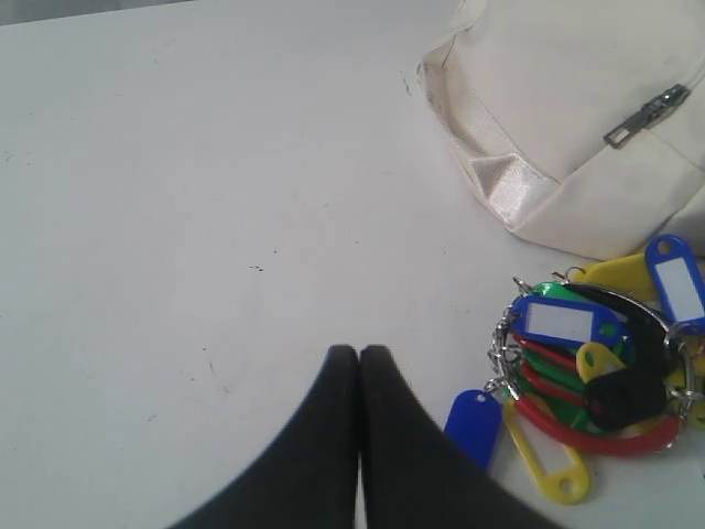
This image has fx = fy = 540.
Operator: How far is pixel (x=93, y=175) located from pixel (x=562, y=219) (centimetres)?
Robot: approx. 32.9 cm
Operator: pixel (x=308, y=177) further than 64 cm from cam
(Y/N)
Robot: N
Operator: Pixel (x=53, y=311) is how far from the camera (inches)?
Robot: approx. 12.4 in
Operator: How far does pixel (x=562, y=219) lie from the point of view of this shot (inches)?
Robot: approx. 11.6 in
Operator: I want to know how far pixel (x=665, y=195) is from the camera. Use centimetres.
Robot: approx. 25.6 cm
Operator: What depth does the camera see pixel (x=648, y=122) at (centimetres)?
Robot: approx. 27.0 cm
